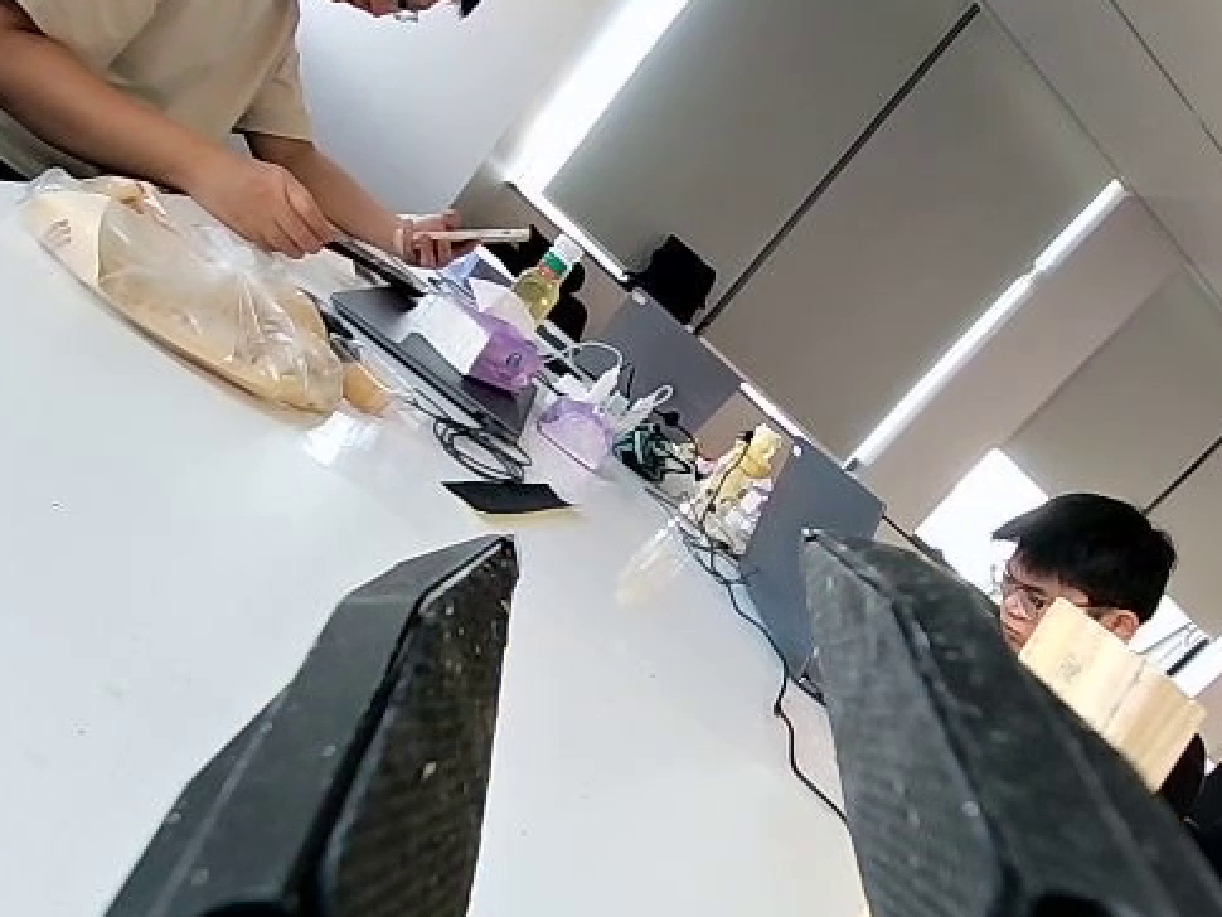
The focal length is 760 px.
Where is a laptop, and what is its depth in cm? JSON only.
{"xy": [376, 311], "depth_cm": 83.8}
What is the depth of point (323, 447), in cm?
51.9
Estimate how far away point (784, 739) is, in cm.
73.0
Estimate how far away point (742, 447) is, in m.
1.179
